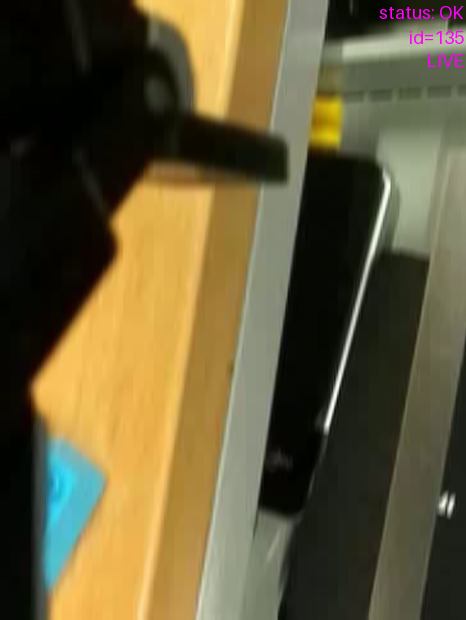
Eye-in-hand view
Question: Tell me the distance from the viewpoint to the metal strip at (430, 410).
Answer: 44.9 cm

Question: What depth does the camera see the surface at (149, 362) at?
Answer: 40.6 cm

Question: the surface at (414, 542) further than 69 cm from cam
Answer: no

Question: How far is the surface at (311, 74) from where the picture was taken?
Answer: 46.6 cm

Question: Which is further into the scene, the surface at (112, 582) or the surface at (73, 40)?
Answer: the surface at (112, 582)

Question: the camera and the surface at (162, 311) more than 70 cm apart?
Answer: no

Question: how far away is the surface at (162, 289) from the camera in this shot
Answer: 40.8 cm

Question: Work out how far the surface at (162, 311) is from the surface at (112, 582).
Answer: 11.4 cm

